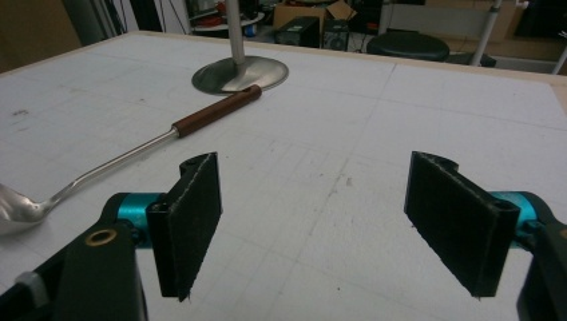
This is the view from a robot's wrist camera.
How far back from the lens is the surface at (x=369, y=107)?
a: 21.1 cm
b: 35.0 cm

b: 35.0 cm

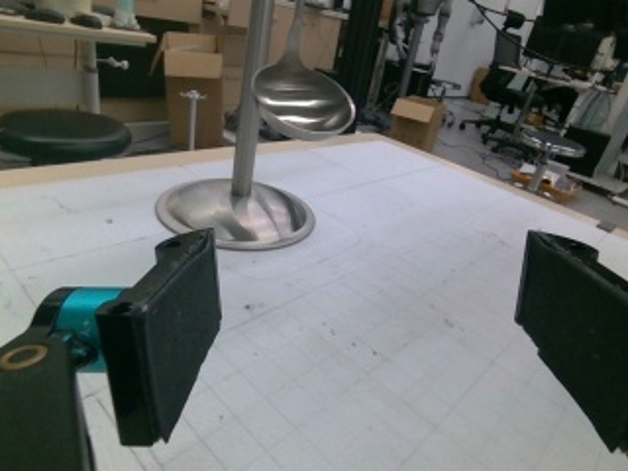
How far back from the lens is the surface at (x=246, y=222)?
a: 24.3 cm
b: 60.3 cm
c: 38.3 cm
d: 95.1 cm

c: 38.3 cm

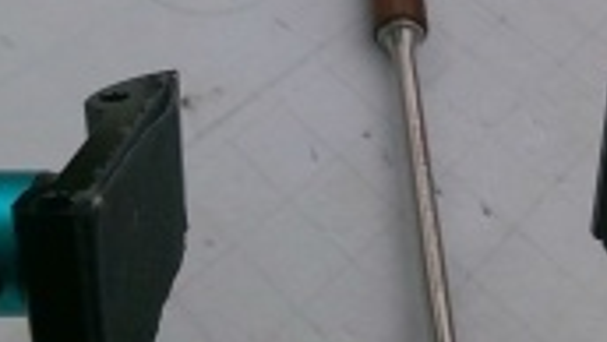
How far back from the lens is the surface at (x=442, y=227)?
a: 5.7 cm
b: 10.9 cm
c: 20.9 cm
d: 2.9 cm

c: 20.9 cm

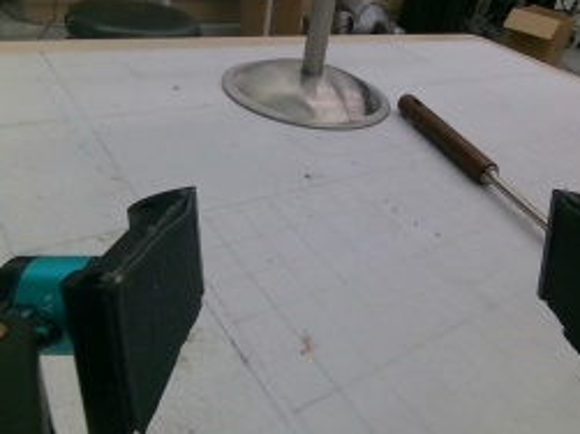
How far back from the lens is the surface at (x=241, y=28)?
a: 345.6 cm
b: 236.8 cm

b: 236.8 cm

